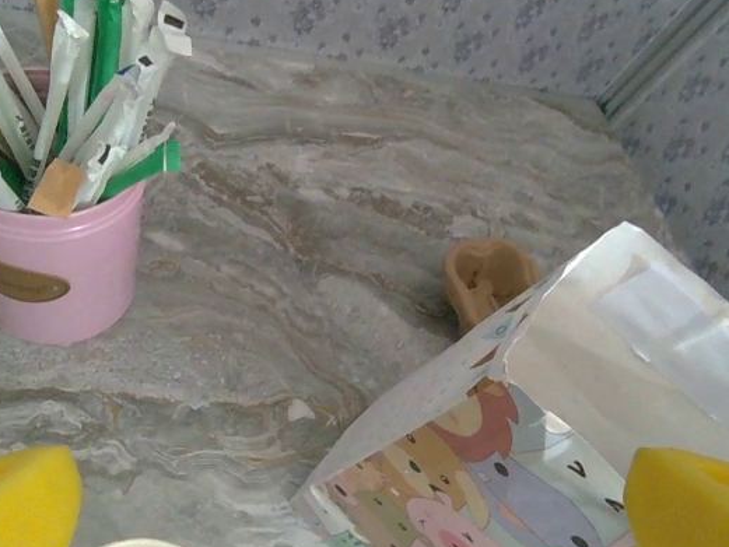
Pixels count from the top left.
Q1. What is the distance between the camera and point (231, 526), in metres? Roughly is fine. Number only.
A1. 0.37

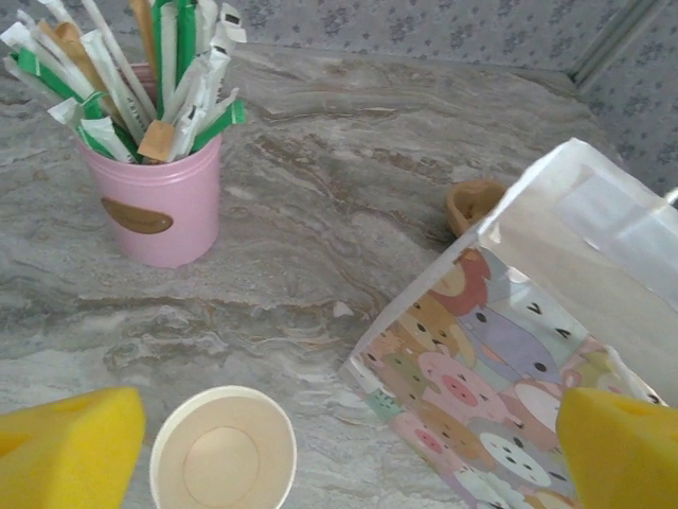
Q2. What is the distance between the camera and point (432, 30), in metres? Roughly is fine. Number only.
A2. 0.69

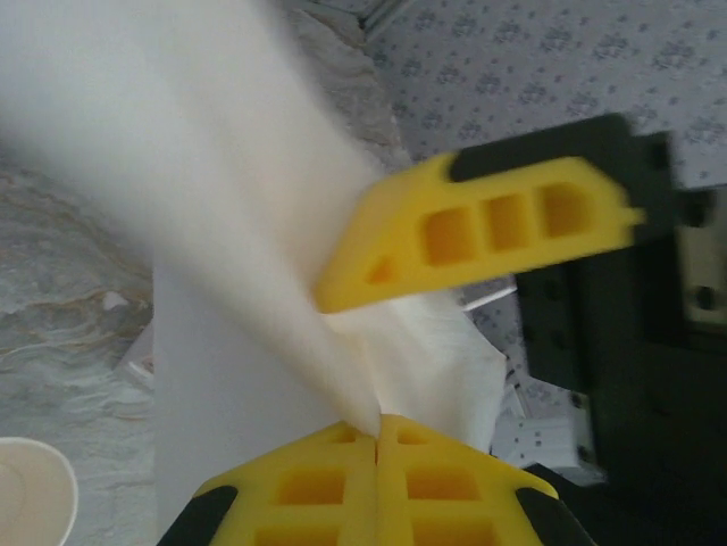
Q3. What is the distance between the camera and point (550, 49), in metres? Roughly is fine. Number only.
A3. 0.73

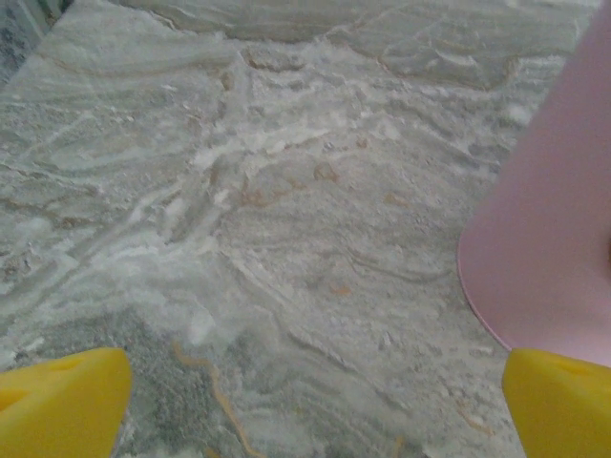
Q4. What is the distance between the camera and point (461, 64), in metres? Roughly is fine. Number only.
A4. 0.28

